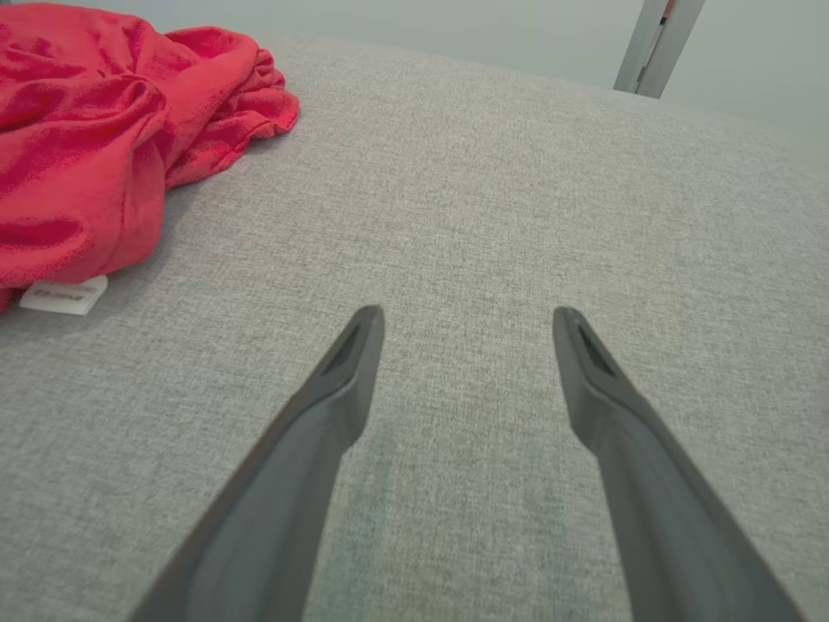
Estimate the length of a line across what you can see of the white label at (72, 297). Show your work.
Physical size ~ 2.9 cm
Opposite edges: (18, 304), (102, 294)
Size in the image = sqrt((102 - 18)**2 + (304 - 294)**2) = 85 px
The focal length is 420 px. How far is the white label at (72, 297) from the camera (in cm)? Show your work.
Distance = focal length * physical size / size in the image = 420 * 2.9 / 85 = 14.3 cm
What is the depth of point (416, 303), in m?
0.165
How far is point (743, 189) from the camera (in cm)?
24.9
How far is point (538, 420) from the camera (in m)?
0.142
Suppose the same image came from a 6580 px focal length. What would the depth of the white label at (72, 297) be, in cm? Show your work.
Distance = focal length * physical size / size in the image = 6580 * 2.9 / 85 = 224.5 cm
